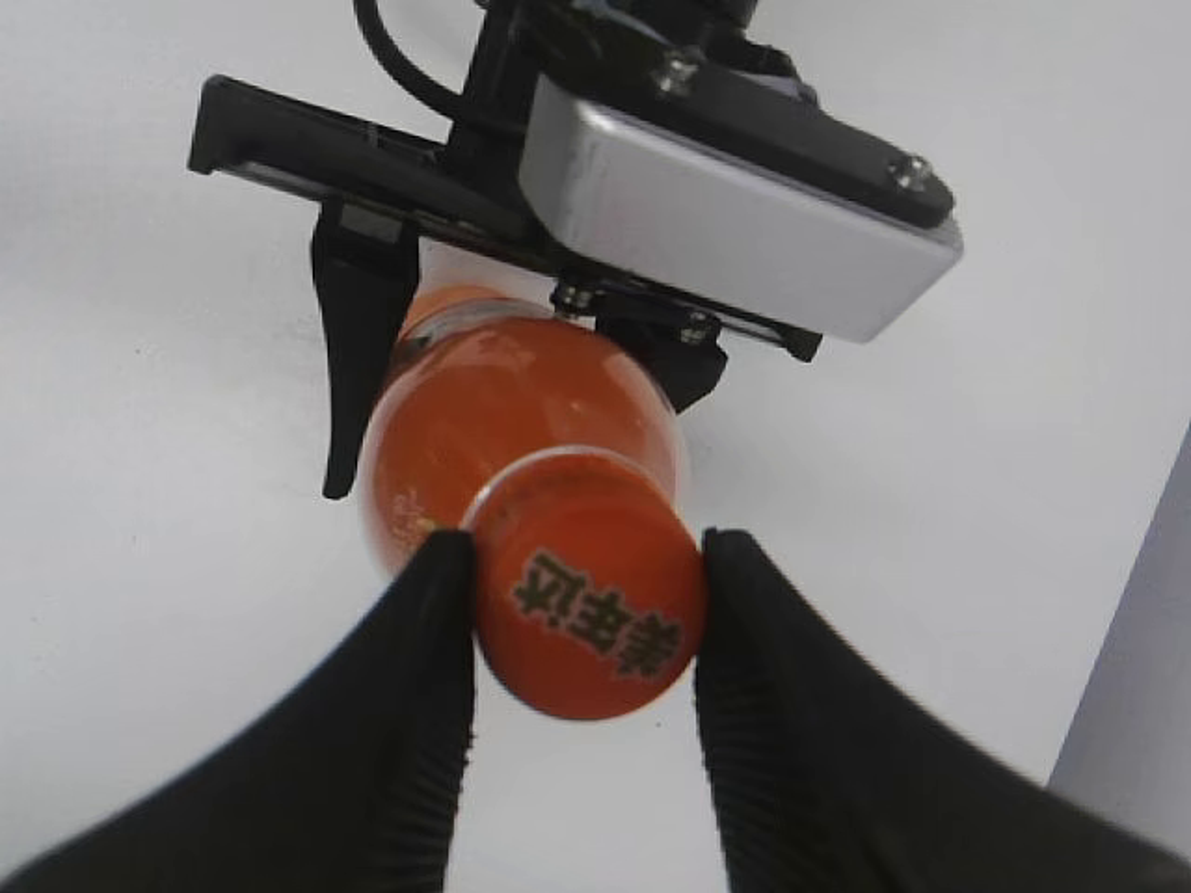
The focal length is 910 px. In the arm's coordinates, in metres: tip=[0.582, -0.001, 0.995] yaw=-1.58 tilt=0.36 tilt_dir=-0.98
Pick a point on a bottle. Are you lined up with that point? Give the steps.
Bottle: at (518, 432)
Where the gripper would land: (590, 604)
Error right in the picture ≈ -0.003 m
Error up in the picture ≈ 0.018 m
Picture right, in the arm's axes = (cos(yaw), sin(yaw)) = (cos(-1.58), sin(-1.58)) = (-0.009, -1.000)
Picture up, in the arm's axes = (-sin(yaw), cos(yaw)) = (1.000, -0.009)
Move = error right × picture right + error up × picture up = -0.003 × (-0.009, -1.000) + 0.018 × (1.000, -0.009) = (0.018, 0.003) m
Goal = tip + move = (0.582, -0.001) + (0.018, 0.003) = (0.600, 0.002) m
Length of the move = √(0.018² + 0.003²) = 0.018 m
Lined up (within 0.02 m)? 0.018 < 0.02, so yes
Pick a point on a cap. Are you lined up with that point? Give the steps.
Cap: at (588, 581)
Where the gripper would land: (590, 604)
Error right in the picture ≈ -0.005 m
Error up in the picture ≈ 0.010 m
Picture right, in the arm's axes = (cos(yaw), sin(yaw)) = (cos(-1.58), sin(-1.58)) = (-0.009, -1.000)
Picture up, in the arm's axes = (-sin(yaw), cos(yaw)) = (1.000, -0.009)
Move = error right × picture right + error up × picture up = -0.005 × (-0.009, -1.000) + 0.010 × (1.000, -0.009) = (0.010, 0.005) m
Goal = tip + move = (0.582, -0.001) + (0.010, 0.005) = (0.592, 0.004) m
Length of the move = √(0.010² + 0.005²) = 0.011 m
Lined up (within 0.02 m)? 0.011 < 0.02, so yes
